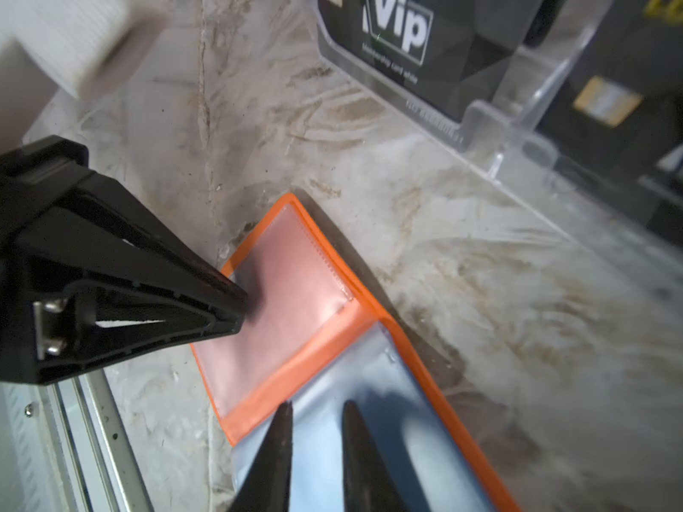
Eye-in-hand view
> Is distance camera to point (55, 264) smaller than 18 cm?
yep
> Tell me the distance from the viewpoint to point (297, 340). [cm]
about 12.5 cm
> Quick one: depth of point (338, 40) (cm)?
about 12.4 cm
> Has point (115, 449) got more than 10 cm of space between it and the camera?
yep
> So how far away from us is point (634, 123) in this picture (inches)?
about 2.9 in
